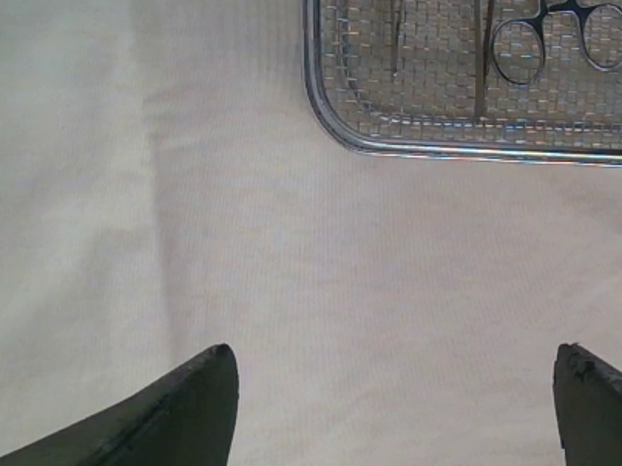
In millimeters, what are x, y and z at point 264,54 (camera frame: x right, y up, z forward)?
(-19, 76, 296)

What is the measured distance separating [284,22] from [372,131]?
0.195 ft

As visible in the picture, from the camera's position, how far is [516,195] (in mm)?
311

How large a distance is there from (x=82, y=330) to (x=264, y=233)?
0.087 metres

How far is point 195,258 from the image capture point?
0.298 meters

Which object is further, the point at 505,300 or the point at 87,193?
the point at 505,300

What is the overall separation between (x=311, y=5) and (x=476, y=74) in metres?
0.103

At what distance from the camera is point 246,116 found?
297 millimetres

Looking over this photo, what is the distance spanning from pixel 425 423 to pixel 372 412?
0.027 meters

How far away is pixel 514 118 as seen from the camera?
12.10 inches

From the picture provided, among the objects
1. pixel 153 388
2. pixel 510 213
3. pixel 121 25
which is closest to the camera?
pixel 153 388

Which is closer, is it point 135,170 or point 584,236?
point 135,170

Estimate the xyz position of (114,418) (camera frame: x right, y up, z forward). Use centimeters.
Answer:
(-2.9, -2.8, 10.3)

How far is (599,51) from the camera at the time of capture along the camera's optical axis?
309 mm

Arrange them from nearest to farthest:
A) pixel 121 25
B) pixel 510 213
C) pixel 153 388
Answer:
1. pixel 153 388
2. pixel 121 25
3. pixel 510 213

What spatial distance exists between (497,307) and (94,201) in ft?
0.616

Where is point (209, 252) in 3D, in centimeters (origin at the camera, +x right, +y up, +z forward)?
(-4.3, -0.9, 29.9)

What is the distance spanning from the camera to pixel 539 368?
0.317 metres

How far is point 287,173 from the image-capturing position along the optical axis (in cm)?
30.0

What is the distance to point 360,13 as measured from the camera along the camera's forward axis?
11.73 inches

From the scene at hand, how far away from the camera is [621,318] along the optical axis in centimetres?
32.0

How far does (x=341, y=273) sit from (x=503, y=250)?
0.080m
